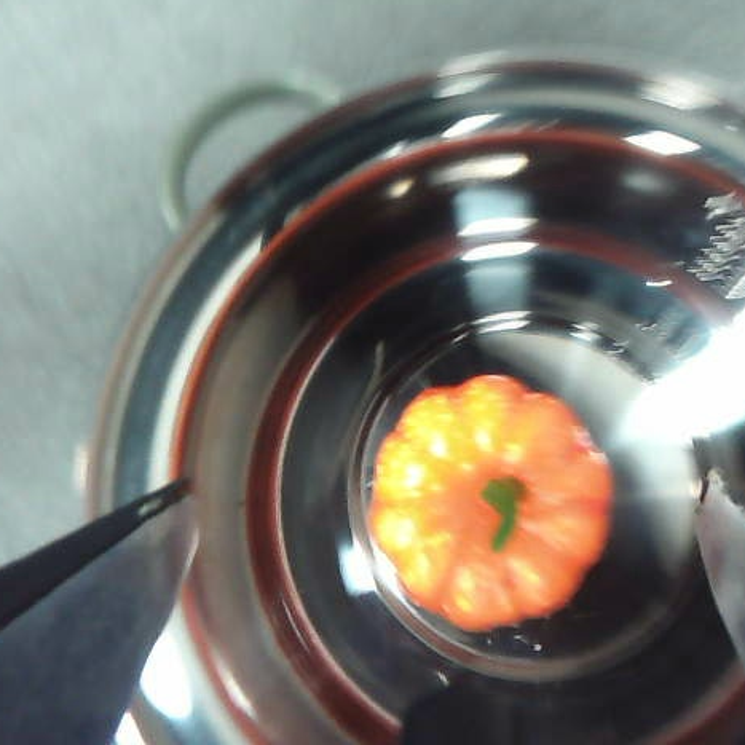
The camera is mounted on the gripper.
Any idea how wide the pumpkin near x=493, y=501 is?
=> Somewhere near 7.2 cm.
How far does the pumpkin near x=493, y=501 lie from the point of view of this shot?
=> Its depth is about 20.2 cm.
